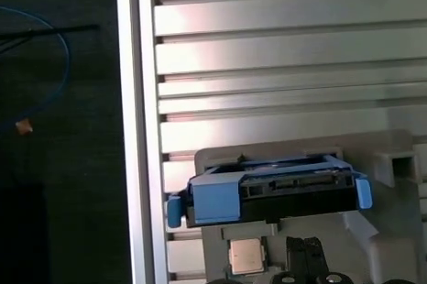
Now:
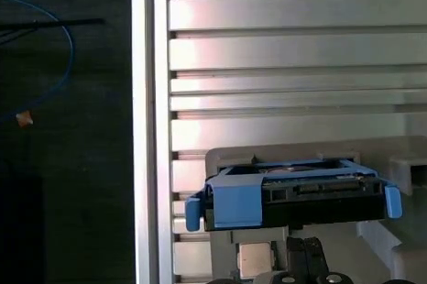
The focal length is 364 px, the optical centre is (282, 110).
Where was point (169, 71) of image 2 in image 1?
[157, 75]
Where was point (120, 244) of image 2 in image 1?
[123, 246]
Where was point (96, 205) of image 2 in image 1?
[98, 209]
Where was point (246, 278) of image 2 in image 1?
[238, 273]
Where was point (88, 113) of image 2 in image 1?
[86, 118]
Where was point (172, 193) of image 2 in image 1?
[164, 194]
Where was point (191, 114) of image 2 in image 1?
[180, 116]
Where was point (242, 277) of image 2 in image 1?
[234, 272]
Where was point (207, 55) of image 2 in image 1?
[194, 58]
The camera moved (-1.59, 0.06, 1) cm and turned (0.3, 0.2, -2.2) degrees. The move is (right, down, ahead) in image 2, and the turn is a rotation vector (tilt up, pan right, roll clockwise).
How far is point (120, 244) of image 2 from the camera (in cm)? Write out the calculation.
In image 1: (123, 246)
Lens distortion: small
Corrected for the turn = (123, 246) rotated by (-0.3, -0.2, 2.2) degrees = (116, 242)
Disparity in x = 116 - 120 = -4 px, too small to triangulate
Depth ≈ 111.8 cm
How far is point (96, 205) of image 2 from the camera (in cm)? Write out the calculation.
In image 1: (98, 209)
Lens distortion: small
Corrected for the turn = (98, 209) rotated by (-0.3, -0.2, 2.2) degrees = (92, 204)
Disparity in x = 92 - 96 = -4 px, too small to triangulate
Depth ≈ 112.5 cm
